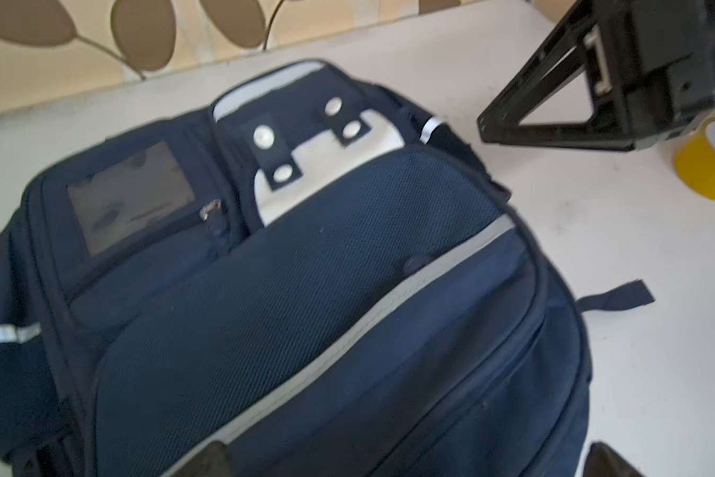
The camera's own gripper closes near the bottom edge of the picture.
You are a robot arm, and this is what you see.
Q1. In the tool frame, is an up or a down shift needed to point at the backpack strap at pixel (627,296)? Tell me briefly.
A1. Go down.

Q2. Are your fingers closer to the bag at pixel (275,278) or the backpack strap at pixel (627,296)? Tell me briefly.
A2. Should be the bag.

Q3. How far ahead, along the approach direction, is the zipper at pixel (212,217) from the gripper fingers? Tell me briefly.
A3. Estimated 18.0cm.

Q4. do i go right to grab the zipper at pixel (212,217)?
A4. No

